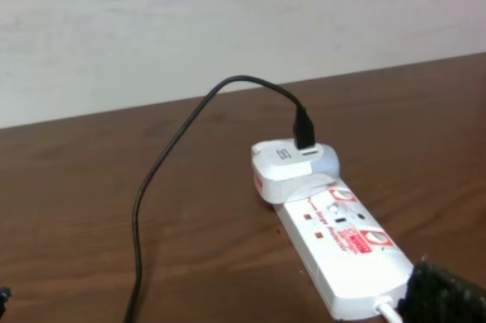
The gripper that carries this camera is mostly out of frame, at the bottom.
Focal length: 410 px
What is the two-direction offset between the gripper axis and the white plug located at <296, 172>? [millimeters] Right: 88 mm, down: 78 mm
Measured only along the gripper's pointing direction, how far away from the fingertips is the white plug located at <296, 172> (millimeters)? 231 mm
